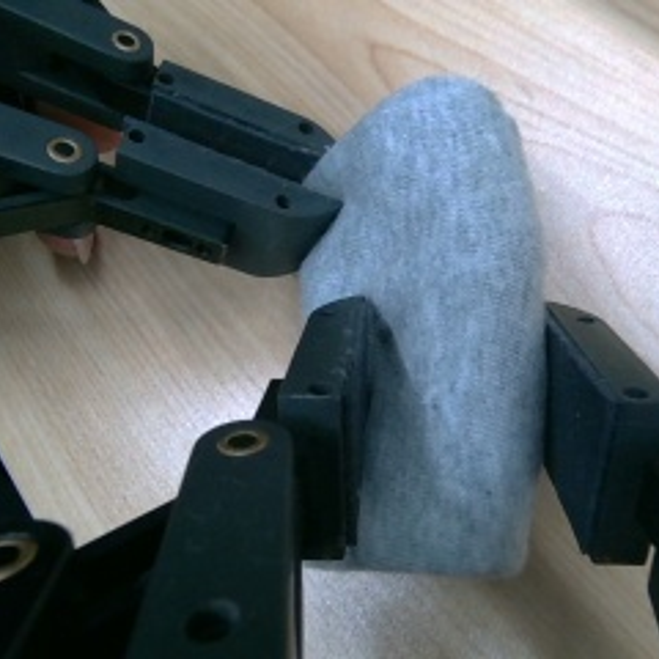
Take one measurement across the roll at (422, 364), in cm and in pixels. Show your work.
True size ≈ 7.1 cm
Opposite edges: (422, 81), (422, 572)
Apparent size = 572 - 81 = 491 px
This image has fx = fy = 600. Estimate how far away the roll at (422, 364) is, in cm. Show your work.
Distance = focal length * true size / apparent size = 600 * 7.1 / 491 = 8.7 cm
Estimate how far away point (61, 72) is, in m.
0.118
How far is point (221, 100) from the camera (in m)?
0.105
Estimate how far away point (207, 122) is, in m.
0.104
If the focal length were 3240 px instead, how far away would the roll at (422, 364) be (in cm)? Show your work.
Distance = focal length * true size / apparent size = 3240 * 7.1 / 491 = 46.9 cm
